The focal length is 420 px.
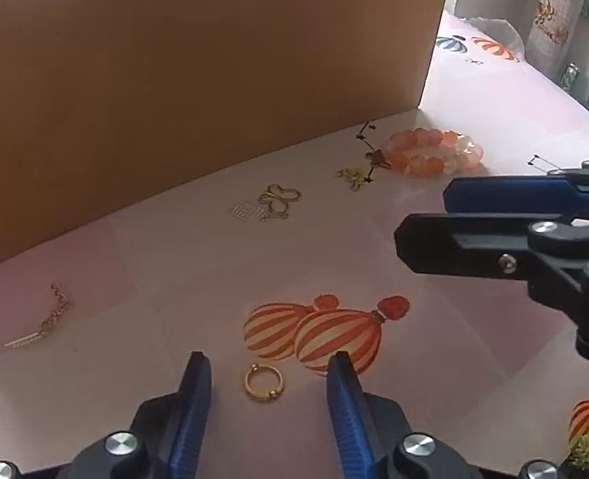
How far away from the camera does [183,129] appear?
18.3 cm

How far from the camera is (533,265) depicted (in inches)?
3.40

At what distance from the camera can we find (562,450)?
12.4 centimetres

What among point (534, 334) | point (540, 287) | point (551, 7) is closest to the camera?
point (540, 287)

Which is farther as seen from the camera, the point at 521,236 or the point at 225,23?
the point at 225,23

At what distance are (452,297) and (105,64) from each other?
0.170m

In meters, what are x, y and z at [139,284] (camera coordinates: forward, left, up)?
(0.163, 0.063, -0.018)

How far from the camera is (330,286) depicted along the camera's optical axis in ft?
0.558

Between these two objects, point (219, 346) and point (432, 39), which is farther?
point (432, 39)

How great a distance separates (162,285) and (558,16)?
1.964 metres

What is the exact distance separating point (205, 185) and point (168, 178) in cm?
2.0

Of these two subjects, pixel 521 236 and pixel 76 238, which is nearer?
pixel 521 236

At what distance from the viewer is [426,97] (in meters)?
0.296

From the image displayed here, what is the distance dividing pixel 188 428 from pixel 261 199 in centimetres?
13.0

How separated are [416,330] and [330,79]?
13.7cm

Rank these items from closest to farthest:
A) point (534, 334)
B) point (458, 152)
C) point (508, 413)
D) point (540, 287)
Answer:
point (540, 287), point (508, 413), point (534, 334), point (458, 152)

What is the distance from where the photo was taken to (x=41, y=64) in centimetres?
12.1

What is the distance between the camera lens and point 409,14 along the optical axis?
210 millimetres

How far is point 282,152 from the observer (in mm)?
230

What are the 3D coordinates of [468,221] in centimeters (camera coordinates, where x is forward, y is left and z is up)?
(11.0, -4.9, 0.5)

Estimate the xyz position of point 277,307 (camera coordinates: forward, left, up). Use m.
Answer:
(0.162, 0.007, -0.026)

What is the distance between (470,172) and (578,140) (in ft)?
0.532

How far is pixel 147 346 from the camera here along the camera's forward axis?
144 millimetres
